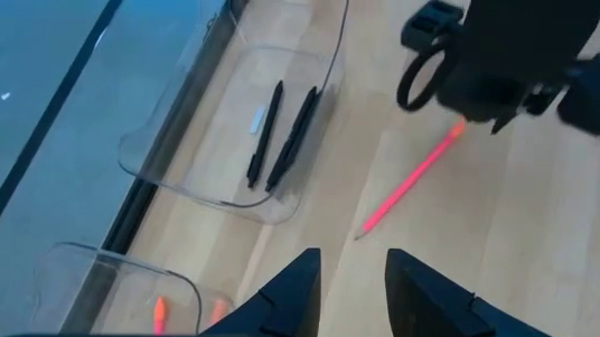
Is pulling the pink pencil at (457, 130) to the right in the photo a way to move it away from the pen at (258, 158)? Yes.
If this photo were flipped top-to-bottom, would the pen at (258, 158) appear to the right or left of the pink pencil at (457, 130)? Left.
